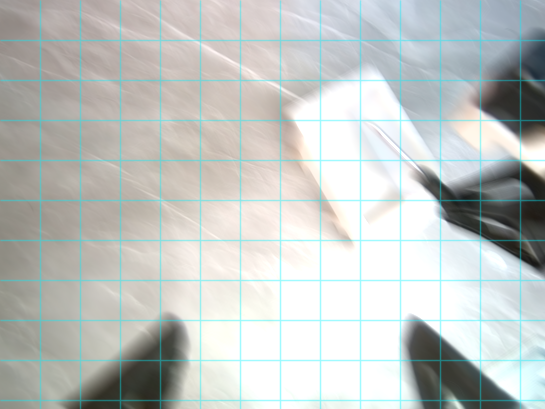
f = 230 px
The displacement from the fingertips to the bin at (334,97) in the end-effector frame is 4cm to the right, 7cm up and 22cm forward.
